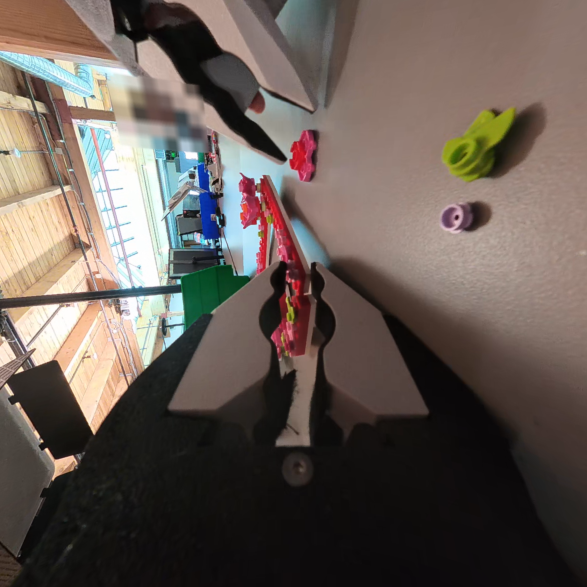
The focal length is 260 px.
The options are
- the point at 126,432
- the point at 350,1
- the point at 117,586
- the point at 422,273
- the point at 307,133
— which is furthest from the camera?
the point at 307,133

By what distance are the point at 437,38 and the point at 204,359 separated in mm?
111

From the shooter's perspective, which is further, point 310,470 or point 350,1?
point 350,1

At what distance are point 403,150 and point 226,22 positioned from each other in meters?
0.099

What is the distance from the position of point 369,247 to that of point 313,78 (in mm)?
107

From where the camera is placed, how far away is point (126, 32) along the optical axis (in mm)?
144

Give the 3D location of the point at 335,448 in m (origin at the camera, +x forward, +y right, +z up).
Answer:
(0.053, 0.009, -0.032)

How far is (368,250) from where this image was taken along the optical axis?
4.26 inches

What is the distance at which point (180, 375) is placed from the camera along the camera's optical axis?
0.073 meters

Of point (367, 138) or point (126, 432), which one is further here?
point (367, 138)

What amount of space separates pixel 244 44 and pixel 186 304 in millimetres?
323

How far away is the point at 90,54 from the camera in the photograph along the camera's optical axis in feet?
3.447

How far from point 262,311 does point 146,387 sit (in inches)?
1.70

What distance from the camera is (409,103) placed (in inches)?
3.13

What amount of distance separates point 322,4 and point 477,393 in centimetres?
17.9

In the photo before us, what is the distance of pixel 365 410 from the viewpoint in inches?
2.53

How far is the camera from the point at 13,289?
364.1 centimetres

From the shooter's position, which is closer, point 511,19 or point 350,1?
point 511,19

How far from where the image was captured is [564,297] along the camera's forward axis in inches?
1.94

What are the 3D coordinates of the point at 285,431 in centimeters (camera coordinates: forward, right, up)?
(28.1, -0.8, -15.1)

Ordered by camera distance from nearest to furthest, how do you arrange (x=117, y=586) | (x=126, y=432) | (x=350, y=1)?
(x=117, y=586) < (x=126, y=432) < (x=350, y=1)

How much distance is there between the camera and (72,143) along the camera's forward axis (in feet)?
15.231

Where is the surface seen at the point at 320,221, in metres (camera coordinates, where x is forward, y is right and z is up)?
(0.149, 0.016, 0.042)
